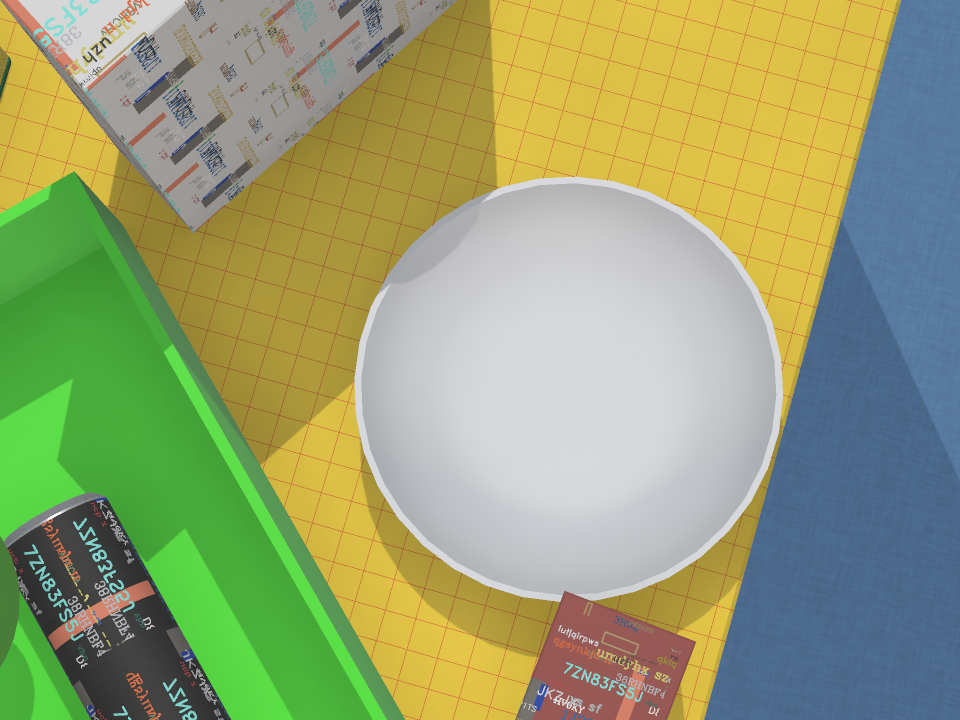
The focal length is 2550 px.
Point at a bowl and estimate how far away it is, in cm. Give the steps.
Position in the image: (568, 389)
Edges: (378, 294), (759, 484)
Size in the image = sqrt((759 - 378)**2 + (484 - 294)**2) = 426 px
Actual size ~ 18.8 cm
Depth = focal length * actual size / size in the image = 2550 * 18.8 / 426 = 112.5 cm
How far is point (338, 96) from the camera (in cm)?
117.6
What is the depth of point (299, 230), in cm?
118.3
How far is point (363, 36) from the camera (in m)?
1.125
